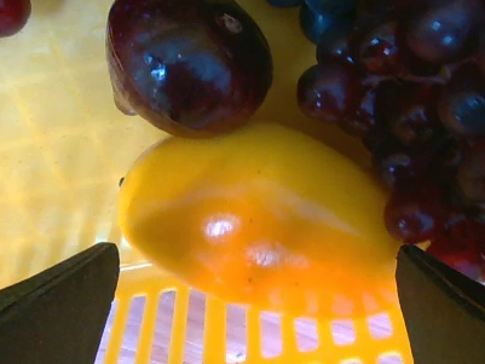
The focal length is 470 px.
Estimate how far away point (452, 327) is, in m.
0.104
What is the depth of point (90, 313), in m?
0.128
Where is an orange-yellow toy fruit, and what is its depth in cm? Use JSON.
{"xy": [257, 211], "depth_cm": 14.5}
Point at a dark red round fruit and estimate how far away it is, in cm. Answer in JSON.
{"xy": [189, 51], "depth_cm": 12.3}
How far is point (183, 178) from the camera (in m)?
0.149
